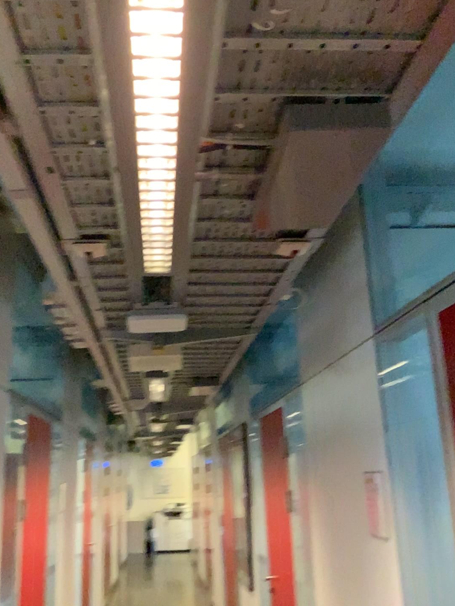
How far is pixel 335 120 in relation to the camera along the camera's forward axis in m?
1.17

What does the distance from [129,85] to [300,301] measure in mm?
2482

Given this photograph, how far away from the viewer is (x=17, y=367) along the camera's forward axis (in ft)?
11.1

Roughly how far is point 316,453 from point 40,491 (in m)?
1.76

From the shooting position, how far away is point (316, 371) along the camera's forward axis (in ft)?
10.8

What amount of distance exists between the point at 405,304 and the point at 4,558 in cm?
224

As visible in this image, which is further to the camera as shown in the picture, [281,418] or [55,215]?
[281,418]

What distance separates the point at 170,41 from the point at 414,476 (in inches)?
67.4

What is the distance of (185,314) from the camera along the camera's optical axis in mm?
2654

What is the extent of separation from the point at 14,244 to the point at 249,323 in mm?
1267

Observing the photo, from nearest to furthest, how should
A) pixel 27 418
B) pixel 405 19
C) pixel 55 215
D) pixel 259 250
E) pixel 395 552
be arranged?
pixel 405 19 < pixel 55 215 < pixel 259 250 < pixel 395 552 < pixel 27 418

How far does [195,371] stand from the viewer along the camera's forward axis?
4001 millimetres

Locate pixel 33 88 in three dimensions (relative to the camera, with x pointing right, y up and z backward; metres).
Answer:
(-0.32, 0.36, -1.11)

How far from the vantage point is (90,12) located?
0.92 metres

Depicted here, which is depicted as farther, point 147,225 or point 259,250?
point 259,250

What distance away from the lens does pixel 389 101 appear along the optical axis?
1.17 m

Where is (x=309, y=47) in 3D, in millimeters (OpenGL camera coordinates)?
(129, 399, -1049)

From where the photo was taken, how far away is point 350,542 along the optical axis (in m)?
2.76

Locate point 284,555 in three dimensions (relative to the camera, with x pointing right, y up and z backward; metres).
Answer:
(0.35, -1.57, -4.32)

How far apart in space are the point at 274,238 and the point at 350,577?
5.15ft

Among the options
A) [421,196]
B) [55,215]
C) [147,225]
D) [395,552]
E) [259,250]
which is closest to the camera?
[147,225]

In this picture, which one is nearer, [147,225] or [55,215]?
[147,225]

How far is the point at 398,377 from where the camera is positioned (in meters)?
2.26
